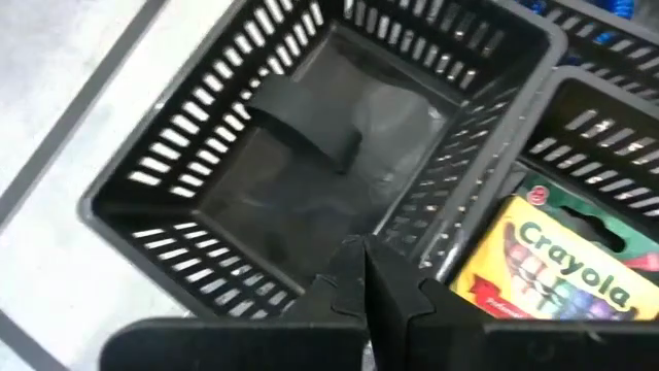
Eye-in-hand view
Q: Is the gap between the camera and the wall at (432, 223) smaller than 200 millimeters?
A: Yes.
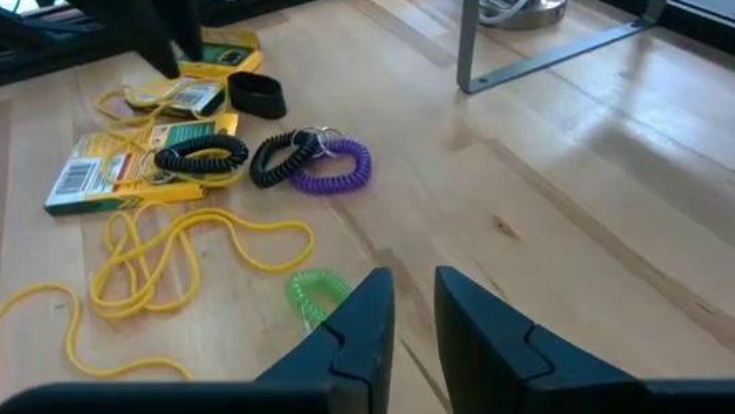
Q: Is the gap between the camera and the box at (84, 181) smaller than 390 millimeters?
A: Yes.
